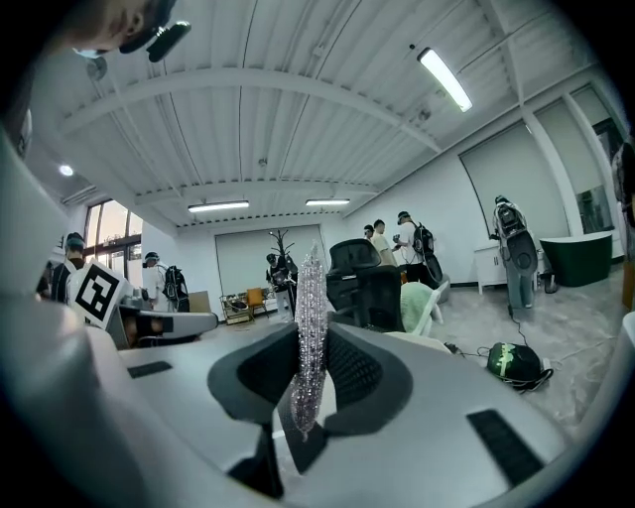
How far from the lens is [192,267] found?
11.212 ft

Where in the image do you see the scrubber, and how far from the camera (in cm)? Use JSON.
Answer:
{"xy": [310, 317], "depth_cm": 9.1}

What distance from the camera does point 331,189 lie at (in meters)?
3.228

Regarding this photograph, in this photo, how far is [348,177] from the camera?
3.127m

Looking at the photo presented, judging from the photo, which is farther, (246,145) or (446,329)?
(246,145)

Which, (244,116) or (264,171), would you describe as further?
(264,171)

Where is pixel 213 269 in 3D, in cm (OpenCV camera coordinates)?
(-280.9, 54.2, 365.6)

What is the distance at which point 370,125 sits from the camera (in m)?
1.740

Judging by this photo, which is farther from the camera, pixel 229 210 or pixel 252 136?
pixel 229 210

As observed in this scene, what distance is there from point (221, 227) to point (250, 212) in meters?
0.985

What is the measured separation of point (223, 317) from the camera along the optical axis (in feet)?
11.322

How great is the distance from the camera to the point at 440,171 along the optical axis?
238.7 cm

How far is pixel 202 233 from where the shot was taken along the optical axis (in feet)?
12.013

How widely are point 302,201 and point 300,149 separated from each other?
191.8 cm

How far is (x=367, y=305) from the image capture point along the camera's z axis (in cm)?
89.2

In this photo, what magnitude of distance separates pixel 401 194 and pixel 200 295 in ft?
18.701

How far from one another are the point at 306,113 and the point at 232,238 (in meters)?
3.692

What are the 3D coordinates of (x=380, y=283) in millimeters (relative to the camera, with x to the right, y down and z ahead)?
(362, 188, 789)
